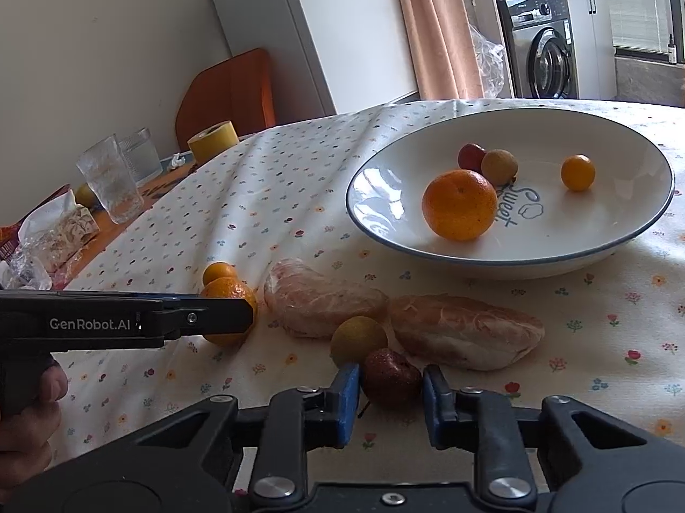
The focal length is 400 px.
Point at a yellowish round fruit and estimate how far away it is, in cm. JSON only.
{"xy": [359, 339], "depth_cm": 17.6}
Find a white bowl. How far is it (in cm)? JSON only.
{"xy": [596, 222], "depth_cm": 21.9}
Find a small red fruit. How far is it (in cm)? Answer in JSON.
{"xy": [392, 378], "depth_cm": 13.0}
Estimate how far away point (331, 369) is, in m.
0.19
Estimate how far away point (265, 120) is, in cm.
104.5
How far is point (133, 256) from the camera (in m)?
0.38
